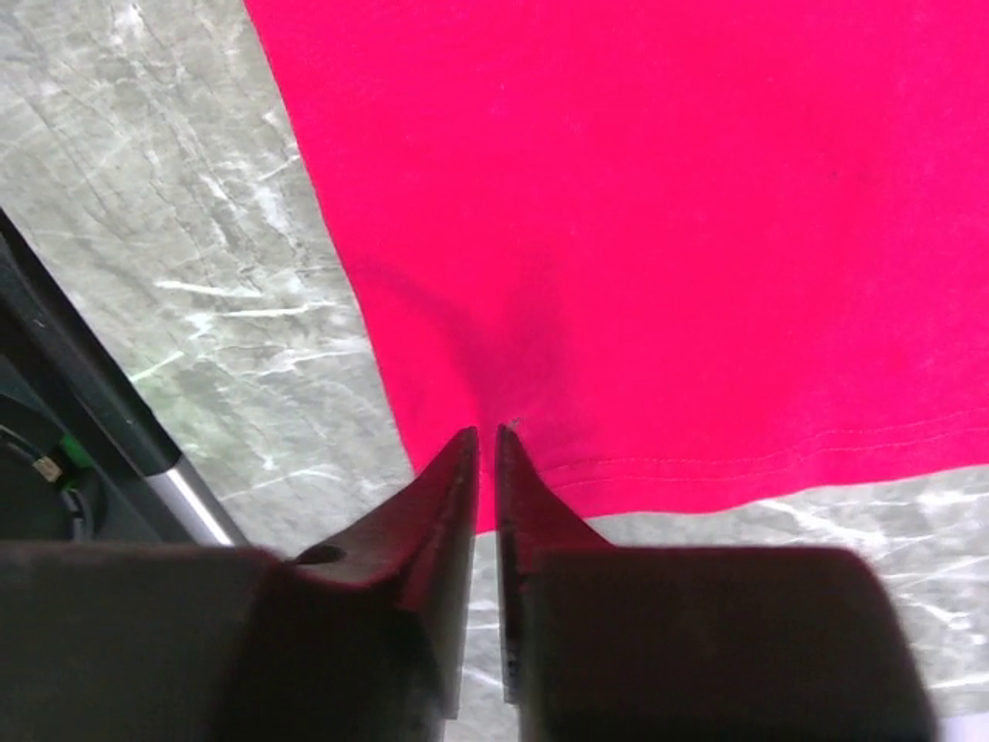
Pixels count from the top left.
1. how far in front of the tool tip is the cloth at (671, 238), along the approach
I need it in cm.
3.2
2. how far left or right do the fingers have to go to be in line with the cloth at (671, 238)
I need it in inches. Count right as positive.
1.7
